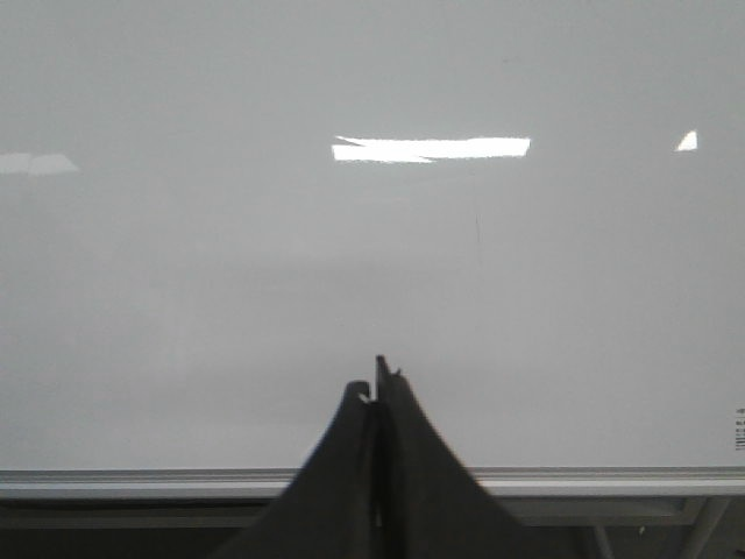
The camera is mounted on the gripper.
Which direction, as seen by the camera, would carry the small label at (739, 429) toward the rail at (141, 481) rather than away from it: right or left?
left
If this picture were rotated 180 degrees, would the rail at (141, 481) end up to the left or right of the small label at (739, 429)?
right
